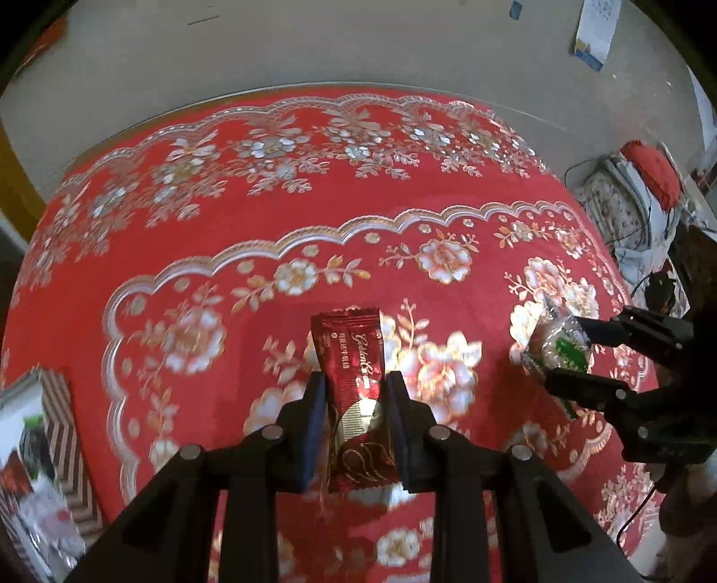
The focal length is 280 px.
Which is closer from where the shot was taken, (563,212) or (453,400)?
(453,400)

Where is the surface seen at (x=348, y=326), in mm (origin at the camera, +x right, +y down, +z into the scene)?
(-2, 9, 132)

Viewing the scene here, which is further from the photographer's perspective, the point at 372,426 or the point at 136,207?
the point at 136,207

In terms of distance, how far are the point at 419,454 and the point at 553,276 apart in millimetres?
255

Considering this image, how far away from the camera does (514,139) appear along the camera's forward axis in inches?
14.07

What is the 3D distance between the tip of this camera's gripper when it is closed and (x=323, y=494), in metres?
0.076

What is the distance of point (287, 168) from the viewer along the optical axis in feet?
0.785

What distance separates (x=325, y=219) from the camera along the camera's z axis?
0.708 feet

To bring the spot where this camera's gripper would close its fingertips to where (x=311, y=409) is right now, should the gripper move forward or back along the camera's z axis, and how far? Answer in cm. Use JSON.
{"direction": "back", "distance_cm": 3.9}

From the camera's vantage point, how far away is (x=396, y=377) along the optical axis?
0.378ft

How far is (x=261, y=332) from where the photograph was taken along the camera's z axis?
6.70 inches

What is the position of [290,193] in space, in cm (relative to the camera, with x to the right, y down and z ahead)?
(-5.6, -10.2, 22.5)

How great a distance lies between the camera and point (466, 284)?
20.7 cm

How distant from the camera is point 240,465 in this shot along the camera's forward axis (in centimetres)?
6.1

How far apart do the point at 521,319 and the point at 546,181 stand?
27.7cm

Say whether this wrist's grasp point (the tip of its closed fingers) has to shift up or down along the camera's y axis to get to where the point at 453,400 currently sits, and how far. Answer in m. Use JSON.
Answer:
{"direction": "down", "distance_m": 0.026}

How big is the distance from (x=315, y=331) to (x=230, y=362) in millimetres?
70

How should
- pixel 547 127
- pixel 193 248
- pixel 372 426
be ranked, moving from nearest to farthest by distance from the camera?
pixel 372 426
pixel 193 248
pixel 547 127

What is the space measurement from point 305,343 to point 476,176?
10.67 inches

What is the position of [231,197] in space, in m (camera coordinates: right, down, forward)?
(-0.110, -0.100, 0.216)

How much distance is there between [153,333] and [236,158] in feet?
0.648

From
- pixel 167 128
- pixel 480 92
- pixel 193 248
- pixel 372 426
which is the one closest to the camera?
pixel 372 426

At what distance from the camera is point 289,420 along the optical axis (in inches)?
3.39

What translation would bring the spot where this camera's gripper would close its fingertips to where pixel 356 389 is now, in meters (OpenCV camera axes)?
(0.001, 0.001, -0.013)

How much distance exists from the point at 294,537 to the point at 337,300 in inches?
6.25

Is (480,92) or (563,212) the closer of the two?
(563,212)

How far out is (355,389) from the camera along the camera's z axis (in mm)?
118
